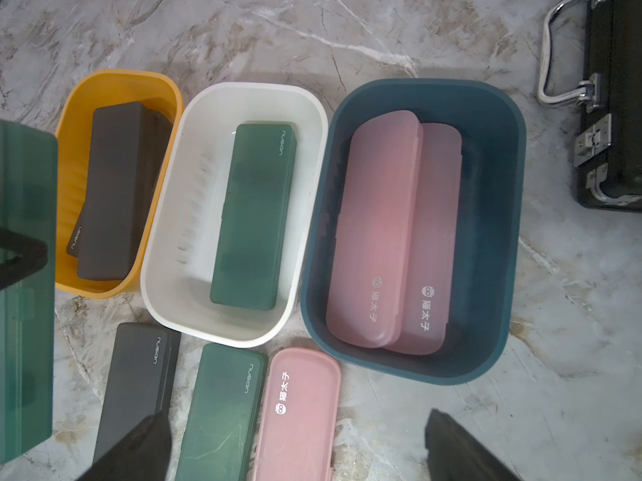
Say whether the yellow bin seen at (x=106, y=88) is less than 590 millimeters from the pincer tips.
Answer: Yes.
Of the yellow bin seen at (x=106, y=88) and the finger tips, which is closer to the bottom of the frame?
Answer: The finger tips.
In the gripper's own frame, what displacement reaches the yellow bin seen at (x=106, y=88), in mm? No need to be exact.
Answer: Left 245 millimeters / up 102 millimeters / forward 360 millimeters.
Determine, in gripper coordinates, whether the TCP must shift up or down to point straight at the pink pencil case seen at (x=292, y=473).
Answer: Down.
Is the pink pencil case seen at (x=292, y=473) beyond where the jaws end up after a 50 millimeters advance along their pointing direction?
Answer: Yes.
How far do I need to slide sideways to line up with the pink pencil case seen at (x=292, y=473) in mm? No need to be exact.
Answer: Left 8 millimeters.
